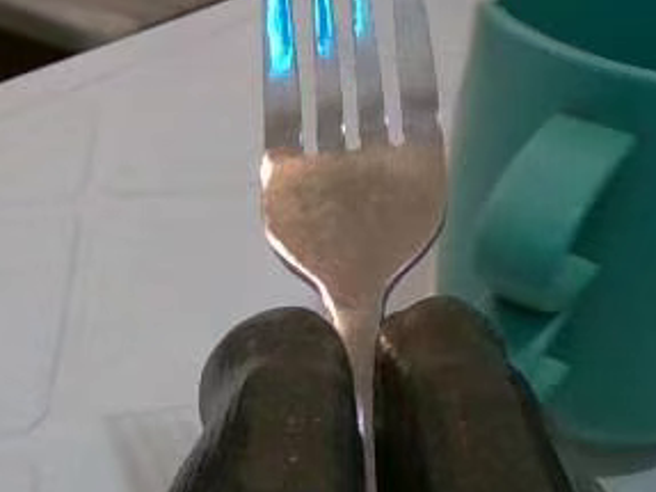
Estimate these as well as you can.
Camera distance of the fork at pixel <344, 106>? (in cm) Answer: Approximately 13.3 centimeters
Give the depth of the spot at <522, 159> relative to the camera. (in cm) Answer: Approximately 15.2 centimeters
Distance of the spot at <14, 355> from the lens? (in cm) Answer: Approximately 22.6 centimeters
